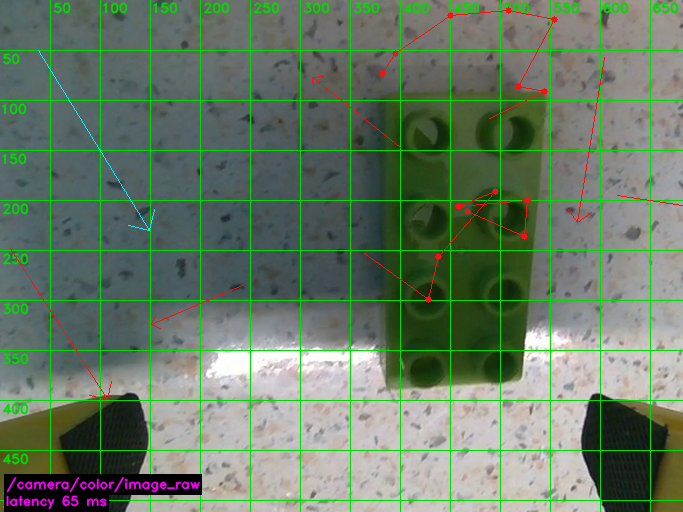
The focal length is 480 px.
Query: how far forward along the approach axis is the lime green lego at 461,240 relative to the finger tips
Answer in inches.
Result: 0.8 in
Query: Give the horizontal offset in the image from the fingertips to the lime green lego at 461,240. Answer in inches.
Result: right by 0.8 in
